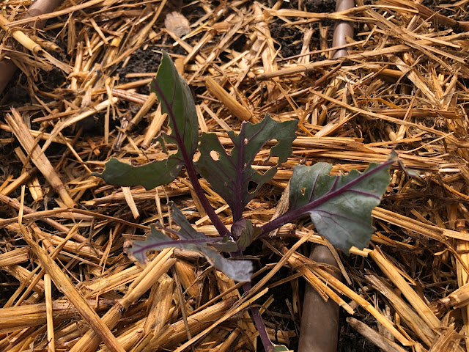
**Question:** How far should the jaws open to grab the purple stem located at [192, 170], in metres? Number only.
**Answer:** 0.004

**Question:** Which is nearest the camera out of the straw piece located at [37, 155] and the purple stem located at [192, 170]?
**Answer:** purple stem

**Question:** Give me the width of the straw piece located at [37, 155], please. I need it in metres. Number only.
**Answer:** 0.009

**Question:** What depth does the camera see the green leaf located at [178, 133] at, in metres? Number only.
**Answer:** 0.321

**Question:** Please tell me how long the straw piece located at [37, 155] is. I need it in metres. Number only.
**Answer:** 0.075

